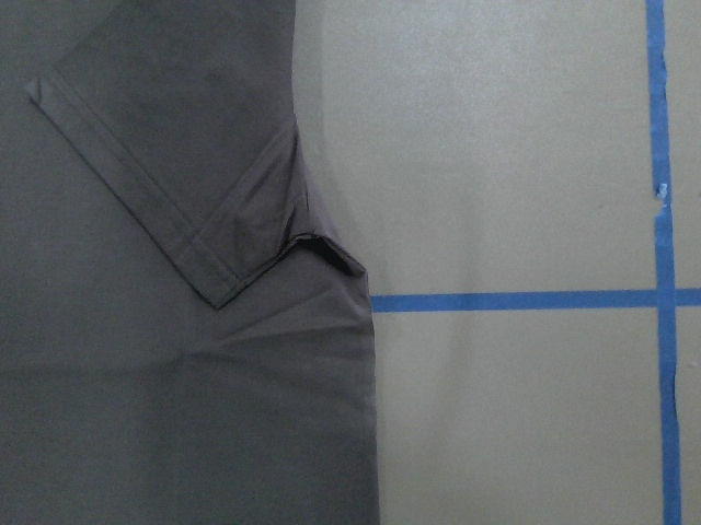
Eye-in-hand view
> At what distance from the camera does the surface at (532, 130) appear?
~11.3 inches
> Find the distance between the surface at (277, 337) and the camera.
~11.3 inches
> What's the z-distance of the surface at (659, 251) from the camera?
~11.0 inches
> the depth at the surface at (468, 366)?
~11.2 inches
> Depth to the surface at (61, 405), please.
~11.5 inches
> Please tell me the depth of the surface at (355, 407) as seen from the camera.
~11.2 inches
